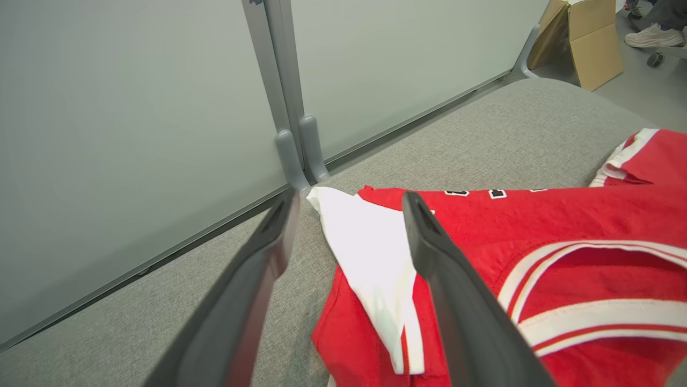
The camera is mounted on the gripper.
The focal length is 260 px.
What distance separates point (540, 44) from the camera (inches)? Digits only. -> 38.4
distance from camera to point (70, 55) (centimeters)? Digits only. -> 26.9
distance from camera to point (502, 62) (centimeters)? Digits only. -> 88.8
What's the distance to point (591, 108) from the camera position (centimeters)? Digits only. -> 37.7
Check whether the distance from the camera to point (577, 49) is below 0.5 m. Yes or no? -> No
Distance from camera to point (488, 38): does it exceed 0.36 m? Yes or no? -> Yes
